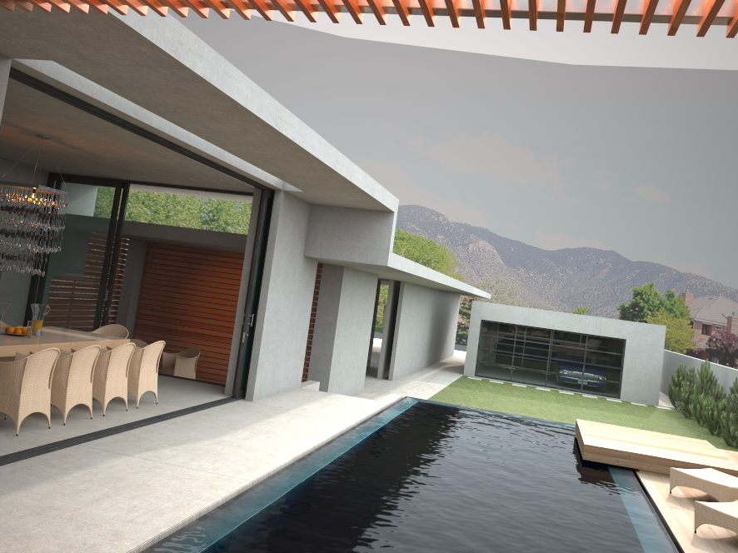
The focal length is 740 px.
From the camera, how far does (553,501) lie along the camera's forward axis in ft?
25.4

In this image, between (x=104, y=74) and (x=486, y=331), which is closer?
(x=104, y=74)

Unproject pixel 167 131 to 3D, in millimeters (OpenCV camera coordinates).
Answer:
(-2168, -1559, 7789)

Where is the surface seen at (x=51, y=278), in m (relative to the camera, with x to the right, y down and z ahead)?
(-5.68, 0.03, 13.11)

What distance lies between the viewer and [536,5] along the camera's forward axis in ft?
9.41

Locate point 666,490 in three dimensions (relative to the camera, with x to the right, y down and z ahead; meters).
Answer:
(3.54, 2.54, 8.98)

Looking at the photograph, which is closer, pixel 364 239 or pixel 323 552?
pixel 323 552

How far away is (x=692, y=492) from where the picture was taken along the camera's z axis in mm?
9087

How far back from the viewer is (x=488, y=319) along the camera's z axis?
90.3 feet

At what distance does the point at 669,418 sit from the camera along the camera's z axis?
73.7 ft

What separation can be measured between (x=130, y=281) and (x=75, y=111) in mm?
9753

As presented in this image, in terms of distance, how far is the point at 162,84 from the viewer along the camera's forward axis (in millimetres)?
5686

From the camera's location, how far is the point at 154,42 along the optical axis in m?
4.64

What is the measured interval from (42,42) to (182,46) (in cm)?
95

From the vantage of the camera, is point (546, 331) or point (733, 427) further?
point (546, 331)

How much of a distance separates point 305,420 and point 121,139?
4489mm

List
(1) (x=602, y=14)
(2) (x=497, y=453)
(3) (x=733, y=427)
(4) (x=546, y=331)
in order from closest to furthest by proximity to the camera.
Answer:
(1) (x=602, y=14), (2) (x=497, y=453), (3) (x=733, y=427), (4) (x=546, y=331)

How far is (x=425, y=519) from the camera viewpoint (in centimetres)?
650

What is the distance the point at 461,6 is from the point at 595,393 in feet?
83.1

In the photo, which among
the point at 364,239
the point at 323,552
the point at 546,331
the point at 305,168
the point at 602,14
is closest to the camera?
the point at 602,14

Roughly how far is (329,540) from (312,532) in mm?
195

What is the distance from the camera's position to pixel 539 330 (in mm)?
27227

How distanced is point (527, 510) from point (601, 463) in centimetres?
338
